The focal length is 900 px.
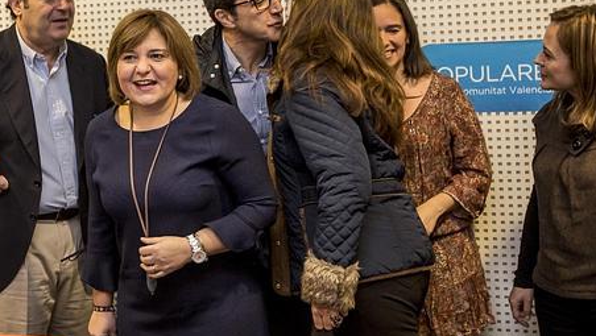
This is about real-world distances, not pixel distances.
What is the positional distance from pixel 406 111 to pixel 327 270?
0.85m

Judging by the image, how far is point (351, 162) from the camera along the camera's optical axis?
2478 mm

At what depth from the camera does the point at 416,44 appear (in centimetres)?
322

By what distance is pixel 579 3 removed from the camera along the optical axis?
3560mm

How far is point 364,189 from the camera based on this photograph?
2.49 meters

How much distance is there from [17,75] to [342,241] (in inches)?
65.5

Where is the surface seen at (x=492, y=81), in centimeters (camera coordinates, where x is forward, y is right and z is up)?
(369, 80, 36)

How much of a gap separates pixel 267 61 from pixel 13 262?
1277 millimetres

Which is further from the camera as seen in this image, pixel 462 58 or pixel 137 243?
pixel 462 58

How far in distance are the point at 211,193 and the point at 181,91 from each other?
35 cm

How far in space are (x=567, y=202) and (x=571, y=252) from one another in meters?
0.16

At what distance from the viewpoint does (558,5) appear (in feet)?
11.7

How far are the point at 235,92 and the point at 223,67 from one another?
10cm

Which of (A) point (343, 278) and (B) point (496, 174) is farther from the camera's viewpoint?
(B) point (496, 174)

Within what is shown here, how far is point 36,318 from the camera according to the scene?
356 centimetres

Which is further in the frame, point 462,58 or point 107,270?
point 462,58

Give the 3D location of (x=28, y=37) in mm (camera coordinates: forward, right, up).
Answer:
(3512, -1068, 517)

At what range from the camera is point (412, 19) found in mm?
3207

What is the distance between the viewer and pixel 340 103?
8.34 feet

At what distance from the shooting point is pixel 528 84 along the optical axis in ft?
12.0

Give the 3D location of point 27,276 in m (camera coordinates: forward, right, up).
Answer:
(3.51, -1.07, -0.43)
